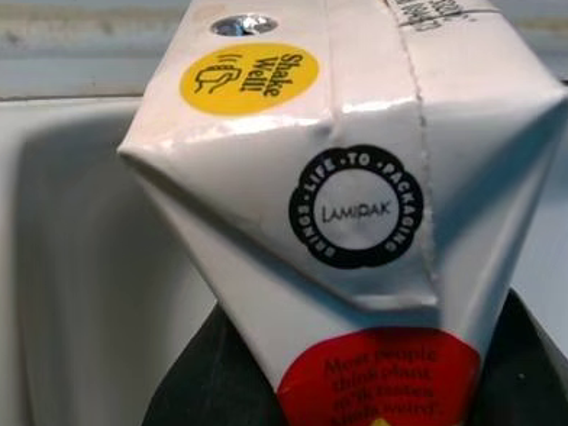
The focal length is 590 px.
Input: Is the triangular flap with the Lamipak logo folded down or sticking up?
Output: Folded down flat
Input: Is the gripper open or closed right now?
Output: It's partly open, with the carton between its fingers.
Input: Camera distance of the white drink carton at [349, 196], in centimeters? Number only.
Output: 5.7
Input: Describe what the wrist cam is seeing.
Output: A white carton with a yellow "Shake Well!" sticker, a black Lamipak logo and a red printed patch is seen close up between two dark gripper fingers, with a pale surface behind it.
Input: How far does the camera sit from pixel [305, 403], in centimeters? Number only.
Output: 6.3
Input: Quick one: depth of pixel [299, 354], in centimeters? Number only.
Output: 6.1
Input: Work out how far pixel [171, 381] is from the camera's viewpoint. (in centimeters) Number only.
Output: 6.6
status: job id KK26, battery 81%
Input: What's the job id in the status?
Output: The job id is KK26.
